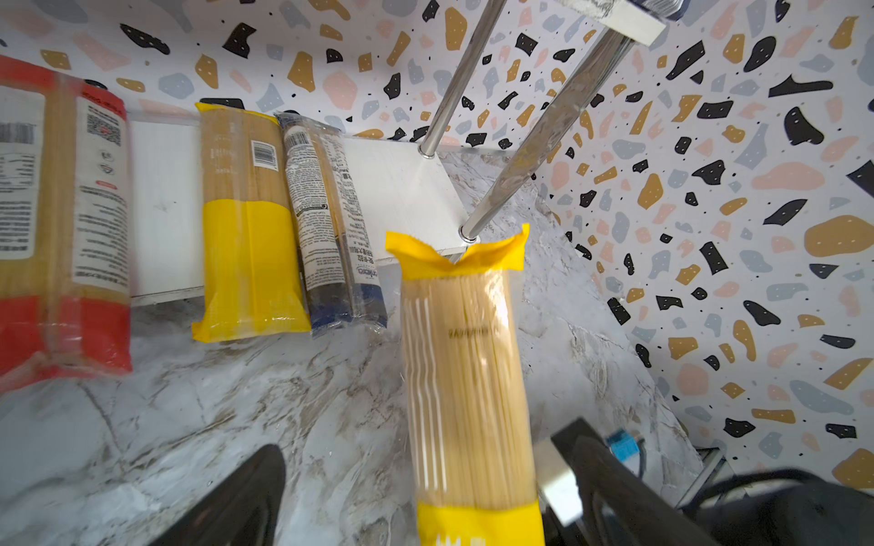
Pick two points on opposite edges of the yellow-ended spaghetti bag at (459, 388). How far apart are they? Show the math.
Actual size ≈ 6.6 cm
Endpoints: (408, 391), (523, 385)
Size in pixels = sqrt((523 - 408)^2 + (391 - 385)^2) = 115 px
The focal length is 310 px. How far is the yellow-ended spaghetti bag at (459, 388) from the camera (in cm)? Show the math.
Distance = focal length * actual size / size in pixels = 310 * 6.6 / 115 = 17.8 cm
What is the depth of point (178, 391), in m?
0.289
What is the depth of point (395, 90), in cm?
54.6
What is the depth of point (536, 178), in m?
0.822
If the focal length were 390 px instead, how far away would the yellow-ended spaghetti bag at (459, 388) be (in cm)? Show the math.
Distance = focal length * actual size / size in pixels = 390 * 6.6 / 115 = 22.4 cm
